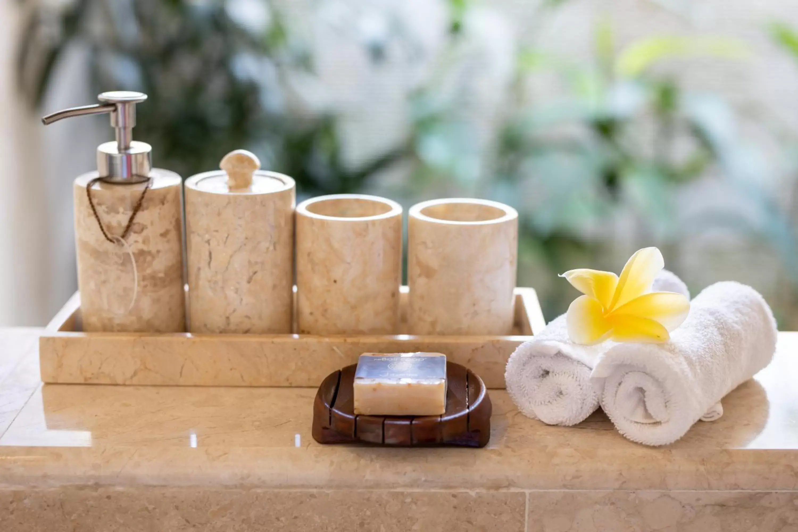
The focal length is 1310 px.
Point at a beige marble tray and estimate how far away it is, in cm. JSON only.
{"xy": [254, 351], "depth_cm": 92.0}
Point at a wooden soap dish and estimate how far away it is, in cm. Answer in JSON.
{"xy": [404, 429], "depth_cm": 80.9}
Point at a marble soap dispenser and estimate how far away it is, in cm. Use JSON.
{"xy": [128, 230], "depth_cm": 91.0}
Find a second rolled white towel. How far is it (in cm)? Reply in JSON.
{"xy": [563, 368], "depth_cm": 85.8}
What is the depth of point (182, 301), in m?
0.954
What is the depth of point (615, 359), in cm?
82.7
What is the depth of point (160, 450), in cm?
82.6
